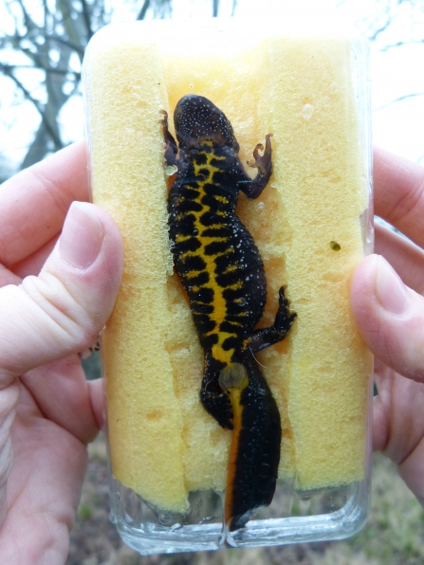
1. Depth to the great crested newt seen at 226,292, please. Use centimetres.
17.3 cm
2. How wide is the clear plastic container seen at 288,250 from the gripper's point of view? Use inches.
2.4 in
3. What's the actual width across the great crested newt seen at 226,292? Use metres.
0.024 m
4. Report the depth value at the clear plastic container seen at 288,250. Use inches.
7.1 in
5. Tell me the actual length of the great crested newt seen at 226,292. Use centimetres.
11.0 cm
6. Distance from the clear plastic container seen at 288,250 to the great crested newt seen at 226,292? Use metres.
0.021 m
